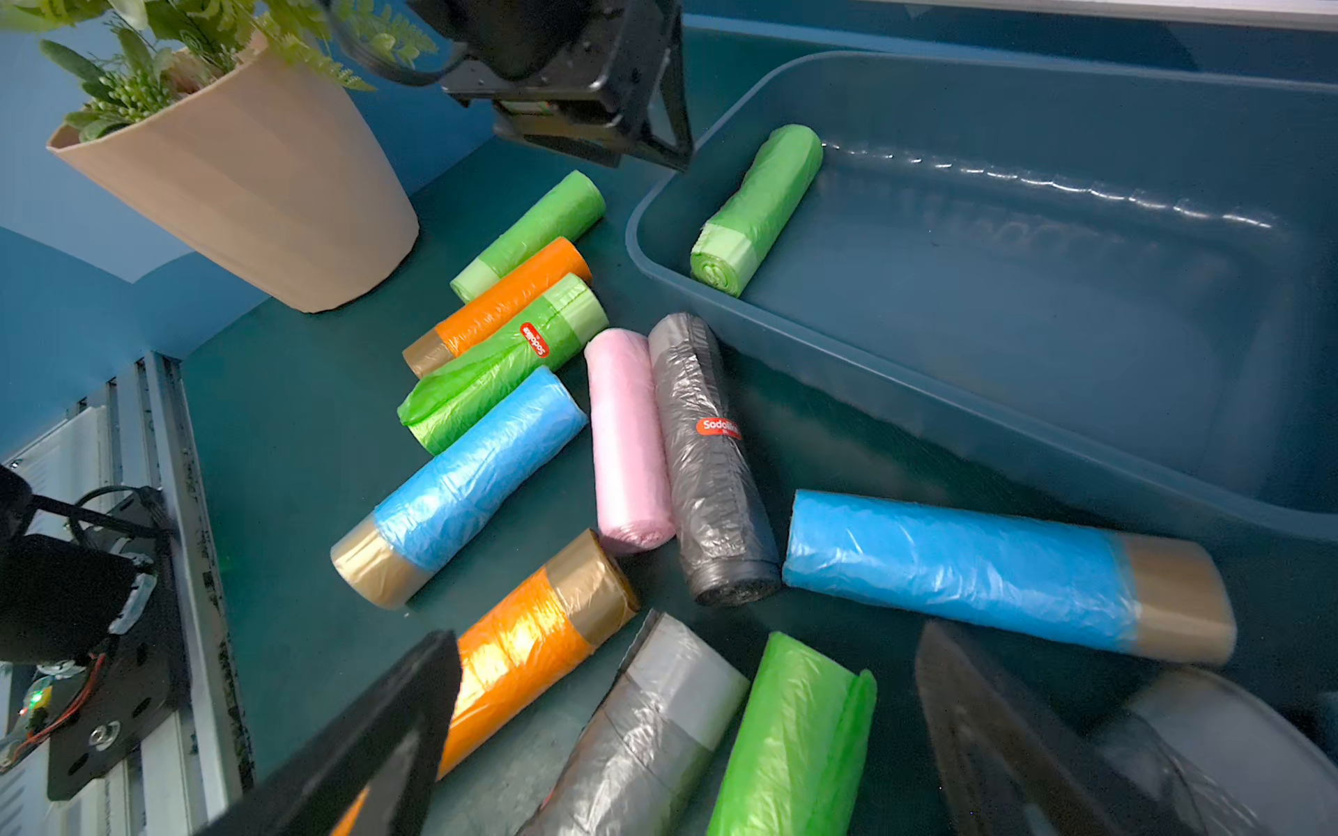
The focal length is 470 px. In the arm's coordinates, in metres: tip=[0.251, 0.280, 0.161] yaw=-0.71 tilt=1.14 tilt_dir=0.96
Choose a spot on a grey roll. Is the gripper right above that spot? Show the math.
Grey roll: at (727, 541)
Where the gripper would land: (745, 730)
Offset right in the picture ≈ -0.001 m
Offset up in the picture ≈ 0.066 m
Picture right, in the arm's axes = (cos(yaw), sin(yaw)) = (cos(-0.71), sin(-0.71)) = (0.758, -0.652)
Picture up, in the arm's axes = (-sin(yaw), cos(yaw)) = (0.652, 0.758)
Move = offset right * picture right + offset up * picture up = -0.001 * (0.758, -0.652) + 0.066 * (0.652, 0.758) = (0.042, 0.051) m
Goal = tip + move = (0.251, 0.280) + (0.042, 0.051) = (0.293, 0.331) m
Length of the move = sqrt(0.042^2 + 0.051^2) = 0.066 m
Lined up (within 0.02 m)? 0.066 >= 0.02, so no
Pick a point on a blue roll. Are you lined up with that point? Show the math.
Blue roll: at (1056, 582)
Where the gripper would land: (745, 730)
Offset right in the picture ≈ 0.123 m
Offset up in the picture ≈ 0.041 m
Picture right, in the arm's axes = (cos(yaw), sin(yaw)) = (cos(-0.71), sin(-0.71)) = (0.758, -0.652)
Picture up, in the arm's axes = (-sin(yaw), cos(yaw)) = (0.652, 0.758)
Move = offset right * picture right + offset up * picture up = 0.123 * (0.758, -0.652) + 0.041 * (0.652, 0.758) = (0.120, -0.049) m
Goal = tip + move = (0.251, 0.280) + (0.120, -0.049) = (0.371, 0.231) m
Length of the move = sqrt(0.120^2 + (-0.049)^2) = 0.130 m
Lined up (within 0.02 m)? 0.130 >= 0.02, so no
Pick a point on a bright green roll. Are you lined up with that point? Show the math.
Bright green roll: at (736, 239)
Where the gripper would land: (745, 730)
Offset right in the picture ≈ 0.021 m
Offset up in the picture ≈ 0.267 m
Picture right, in the arm's axes = (cos(yaw), sin(yaw)) = (cos(-0.71), sin(-0.71)) = (0.758, -0.652)
Picture up, in the arm's axes = (-sin(yaw), cos(yaw)) = (0.652, 0.758)
Move = offset right * picture right + offset up * picture up = 0.021 * (0.758, -0.652) + 0.267 * (0.652, 0.758) = (0.190, 0.189) m
Goal = tip + move = (0.251, 0.280) + (0.190, 0.189) = (0.441, 0.469) m
Length of the move = sqrt(0.190^2 + 0.189^2) = 0.268 m
Lined up (within 0.02 m)? 0.268 >= 0.02, so no
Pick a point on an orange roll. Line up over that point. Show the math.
Orange roll: at (504, 300)
Where the gripper would land: (745, 730)
Offset right in the picture ≈ -0.160 m
Offset up in the picture ≈ 0.261 m
Picture right, in the arm's axes = (cos(yaw), sin(yaw)) = (cos(-0.71), sin(-0.71)) = (0.758, -0.652)
Picture up, in the arm's axes = (-sin(yaw), cos(yaw)) = (0.652, 0.758)
Move = offset right * picture right + offset up * picture up = -0.160 * (0.758, -0.652) + 0.261 * (0.652, 0.758) = (0.049, 0.302) m
Goal = tip + move = (0.251, 0.280) + (0.049, 0.302) = (0.300, 0.582) m
Length of the move = sqrt(0.049^2 + 0.302^2) = 0.306 m
Lined up already (within 0.02 m)? 0.306 >= 0.02, so no
